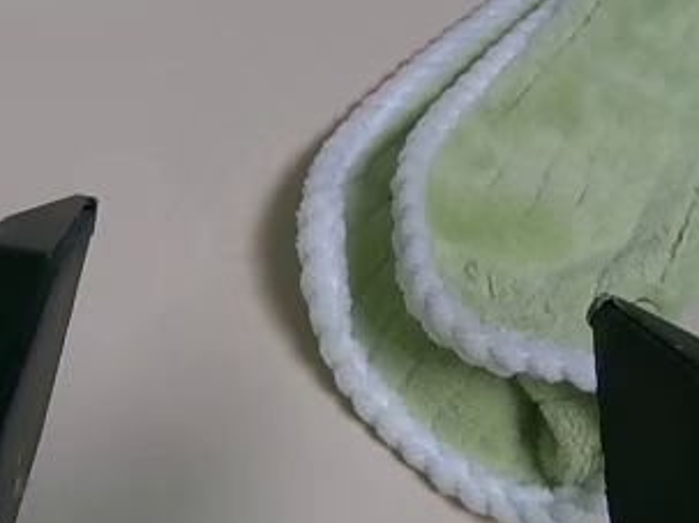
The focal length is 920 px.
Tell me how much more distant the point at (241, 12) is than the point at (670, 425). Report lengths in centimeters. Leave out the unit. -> 16.5
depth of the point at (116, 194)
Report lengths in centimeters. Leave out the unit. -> 22.7
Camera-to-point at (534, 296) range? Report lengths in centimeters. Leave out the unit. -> 23.7
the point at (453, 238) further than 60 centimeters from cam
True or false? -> False.
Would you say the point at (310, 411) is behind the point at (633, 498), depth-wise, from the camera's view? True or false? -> True.
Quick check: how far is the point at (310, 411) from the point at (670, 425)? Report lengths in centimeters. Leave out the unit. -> 12.9
